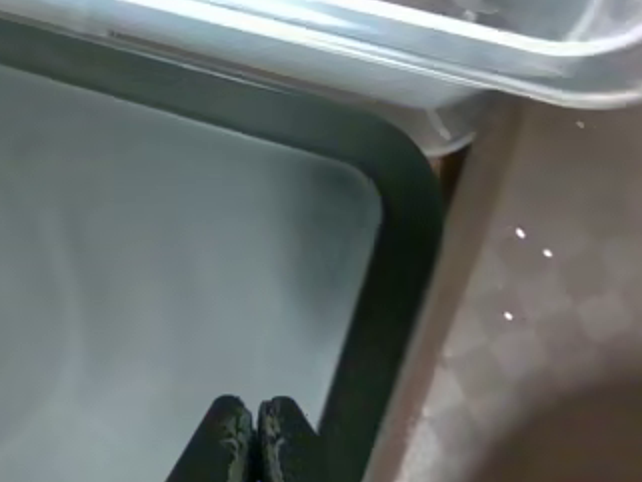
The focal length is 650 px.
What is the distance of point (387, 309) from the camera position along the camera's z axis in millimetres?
185

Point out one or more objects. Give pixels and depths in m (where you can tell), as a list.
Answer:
- clear rectangular plastic tub (563,69)
- shallow black rectangular tray (3,301): 0.185 m

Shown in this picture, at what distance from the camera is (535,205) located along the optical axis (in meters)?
0.19

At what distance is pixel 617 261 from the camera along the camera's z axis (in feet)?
0.62

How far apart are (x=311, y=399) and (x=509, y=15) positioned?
11.7 cm

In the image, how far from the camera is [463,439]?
0.627 feet

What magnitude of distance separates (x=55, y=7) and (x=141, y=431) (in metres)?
0.12

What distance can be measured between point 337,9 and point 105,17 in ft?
0.33

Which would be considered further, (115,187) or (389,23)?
(115,187)

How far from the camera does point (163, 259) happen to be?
0.18 m

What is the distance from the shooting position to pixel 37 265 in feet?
0.60

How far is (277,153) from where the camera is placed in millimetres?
184

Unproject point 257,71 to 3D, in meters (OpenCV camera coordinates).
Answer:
(-0.018, -0.047, 0.175)

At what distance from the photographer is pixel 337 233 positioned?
0.606 feet

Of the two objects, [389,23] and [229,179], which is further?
[229,179]

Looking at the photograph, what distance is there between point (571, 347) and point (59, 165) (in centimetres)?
15.4

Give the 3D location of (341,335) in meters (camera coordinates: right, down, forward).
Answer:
(0.005, 0.026, 0.186)

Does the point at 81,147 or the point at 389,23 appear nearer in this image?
the point at 389,23
